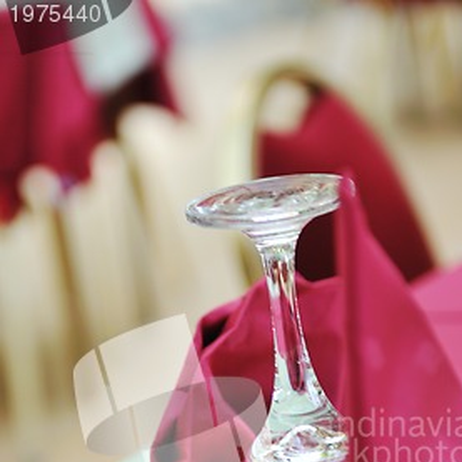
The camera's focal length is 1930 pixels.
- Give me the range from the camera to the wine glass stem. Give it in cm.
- About 66.8 centimetres.
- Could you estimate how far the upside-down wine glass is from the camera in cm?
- About 68.4 centimetres.
